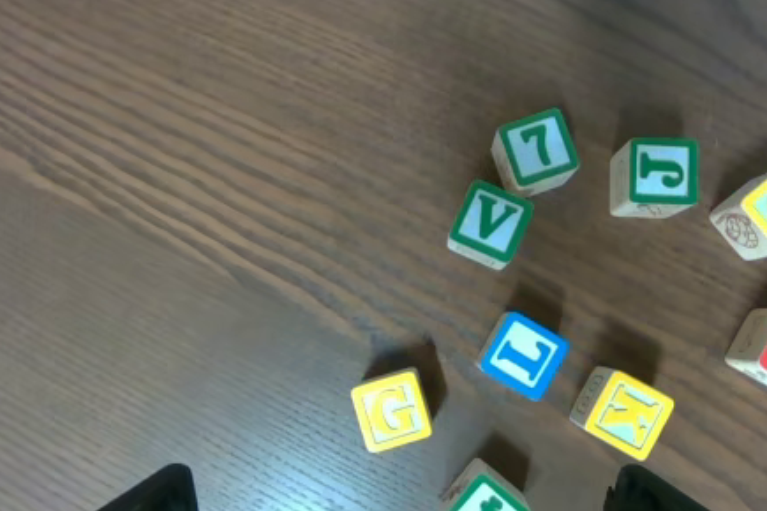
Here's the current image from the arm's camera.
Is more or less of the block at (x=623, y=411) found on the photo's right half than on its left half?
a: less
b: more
b: more
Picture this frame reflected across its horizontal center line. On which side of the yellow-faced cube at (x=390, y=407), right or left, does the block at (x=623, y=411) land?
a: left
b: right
b: right
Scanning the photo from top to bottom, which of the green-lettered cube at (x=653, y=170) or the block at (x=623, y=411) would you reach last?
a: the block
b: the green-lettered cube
a: the block
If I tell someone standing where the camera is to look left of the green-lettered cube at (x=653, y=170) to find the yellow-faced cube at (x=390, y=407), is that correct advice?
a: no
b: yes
b: yes
